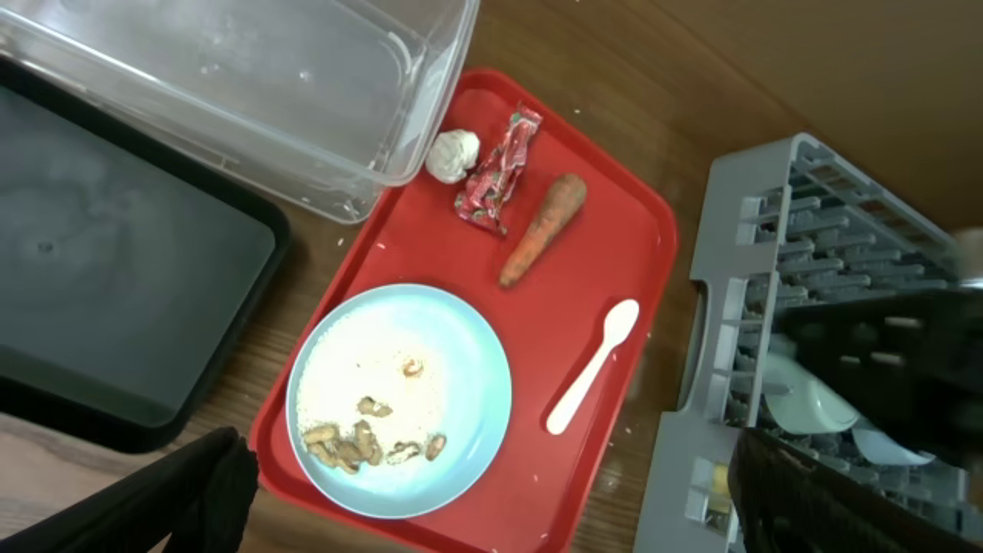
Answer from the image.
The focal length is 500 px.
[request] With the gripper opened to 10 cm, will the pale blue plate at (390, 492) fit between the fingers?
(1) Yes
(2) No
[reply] 2
